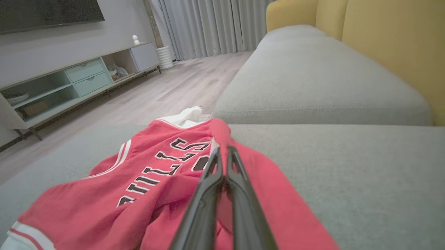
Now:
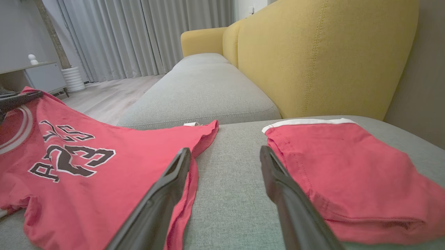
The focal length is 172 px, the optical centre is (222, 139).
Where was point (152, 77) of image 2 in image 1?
[231, 55]
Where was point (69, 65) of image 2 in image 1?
[162, 44]
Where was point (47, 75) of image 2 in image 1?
[146, 53]
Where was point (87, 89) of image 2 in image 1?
[175, 67]
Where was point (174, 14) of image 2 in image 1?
out of view
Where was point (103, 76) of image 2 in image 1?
[188, 55]
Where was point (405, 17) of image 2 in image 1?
out of view
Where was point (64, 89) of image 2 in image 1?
[158, 66]
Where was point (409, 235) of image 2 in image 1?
out of view
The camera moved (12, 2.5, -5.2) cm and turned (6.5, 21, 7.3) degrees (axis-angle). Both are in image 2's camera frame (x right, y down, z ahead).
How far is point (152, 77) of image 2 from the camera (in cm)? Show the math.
In image 1: (231, 55)
Lens distortion: small
Corrected for the turn = (231, 55) rotated by (-6.5, -21, -7.3) degrees = (157, 78)
Disparity in x = 157 − 152 = 5 px, too small to triangulate
Depth by eye ≈ 305.3 cm
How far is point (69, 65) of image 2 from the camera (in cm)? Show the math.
In image 1: (162, 44)
Lens distortion: too large to triangulate
Depth by eye ≈ 252.9 cm
